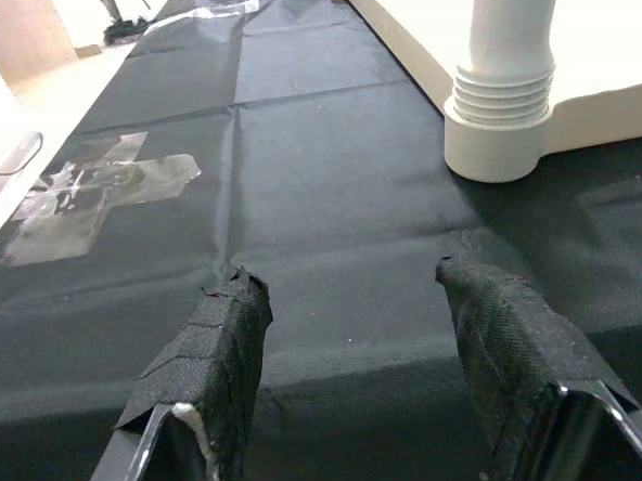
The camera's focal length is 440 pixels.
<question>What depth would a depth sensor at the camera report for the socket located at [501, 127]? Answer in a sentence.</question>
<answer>It's 216 mm away.</answer>
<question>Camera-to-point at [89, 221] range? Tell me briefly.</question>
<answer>270 mm.</answer>
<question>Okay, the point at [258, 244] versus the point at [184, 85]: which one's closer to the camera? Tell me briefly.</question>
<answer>Closer: the point at [258, 244]</answer>
